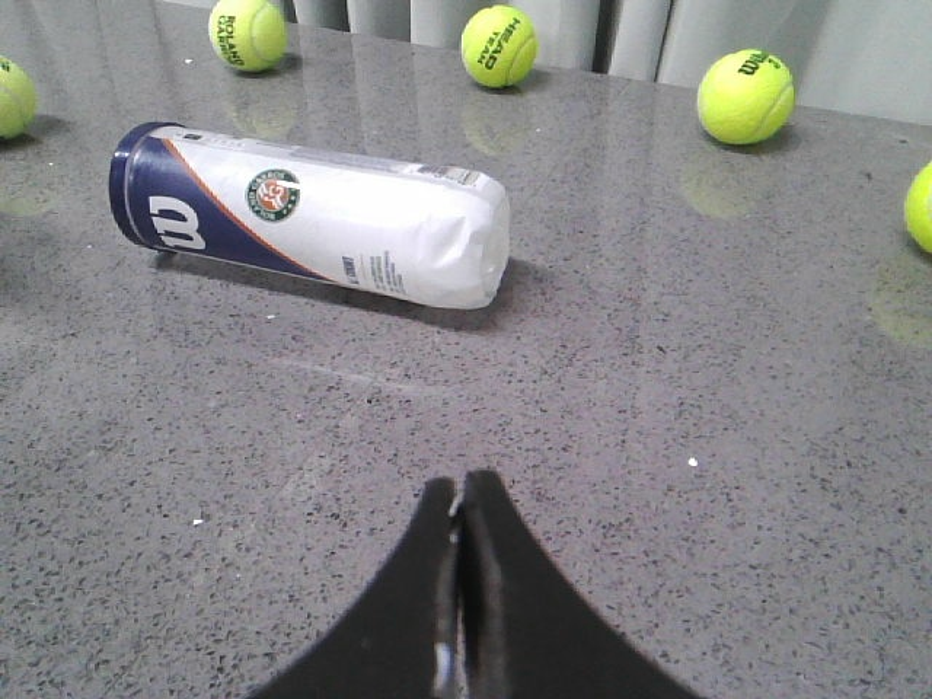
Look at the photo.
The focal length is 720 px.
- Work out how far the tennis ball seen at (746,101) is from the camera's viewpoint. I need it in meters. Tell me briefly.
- The tennis ball seen at (746,101) has a depth from the camera of 0.510 m.
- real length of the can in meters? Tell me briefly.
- The actual length of the can is close to 0.221 m.
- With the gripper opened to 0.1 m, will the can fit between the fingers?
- yes
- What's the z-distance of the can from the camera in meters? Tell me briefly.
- From the viewpoint of this photo, the can is 0.351 m away.
